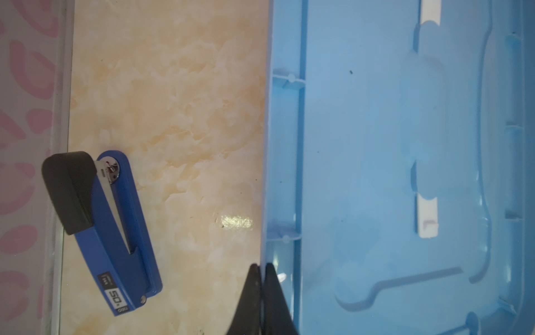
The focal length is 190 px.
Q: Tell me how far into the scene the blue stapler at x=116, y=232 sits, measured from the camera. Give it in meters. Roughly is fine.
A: The depth is 0.18 m.
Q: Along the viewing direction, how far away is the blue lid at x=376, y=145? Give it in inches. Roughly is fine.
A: That's 5 in.
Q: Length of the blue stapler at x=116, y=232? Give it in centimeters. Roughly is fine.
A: It's 14 cm long.
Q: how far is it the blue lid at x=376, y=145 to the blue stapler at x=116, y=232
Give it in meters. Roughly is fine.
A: I get 0.23 m.
